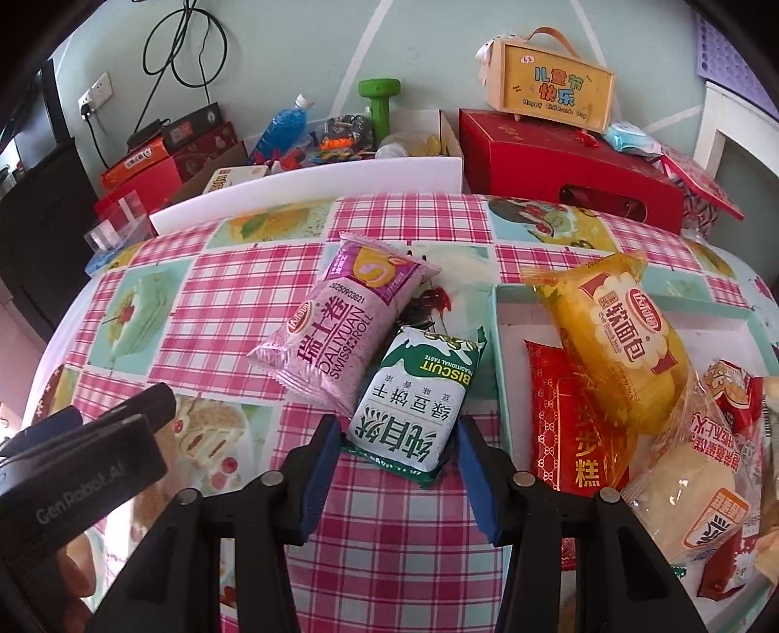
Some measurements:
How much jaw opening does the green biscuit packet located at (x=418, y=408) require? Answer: 3.9 cm
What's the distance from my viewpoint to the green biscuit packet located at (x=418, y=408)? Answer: 11.8 cm
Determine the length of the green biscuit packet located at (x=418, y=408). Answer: 6.3 cm
